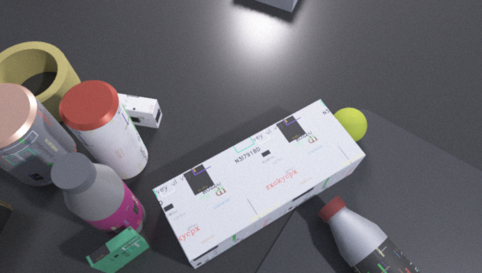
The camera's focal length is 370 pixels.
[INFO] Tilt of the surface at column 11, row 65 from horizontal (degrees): 90 deg
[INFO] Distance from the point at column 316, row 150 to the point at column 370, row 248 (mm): 110 millimetres
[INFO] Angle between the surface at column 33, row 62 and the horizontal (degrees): 90 deg
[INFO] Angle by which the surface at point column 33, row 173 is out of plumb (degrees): 0 deg
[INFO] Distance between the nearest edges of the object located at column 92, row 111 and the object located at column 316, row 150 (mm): 48 millimetres
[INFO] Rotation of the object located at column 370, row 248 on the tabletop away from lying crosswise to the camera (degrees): 53 deg
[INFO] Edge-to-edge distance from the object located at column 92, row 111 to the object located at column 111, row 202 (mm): 21 millimetres
